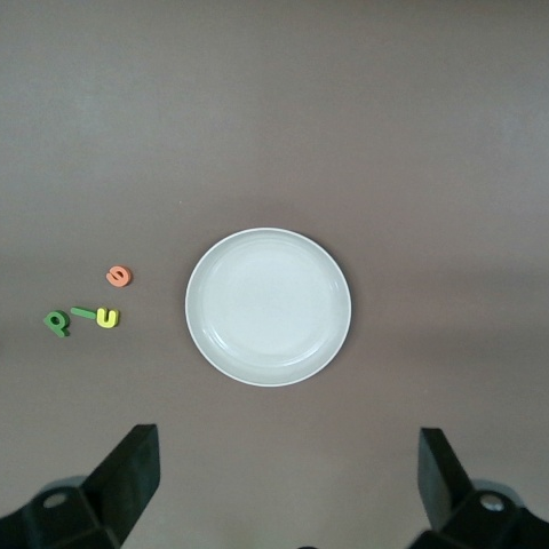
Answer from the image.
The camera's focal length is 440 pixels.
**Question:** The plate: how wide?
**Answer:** My estimate is 20 centimeters.

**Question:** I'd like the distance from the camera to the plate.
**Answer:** That's 55 centimeters.

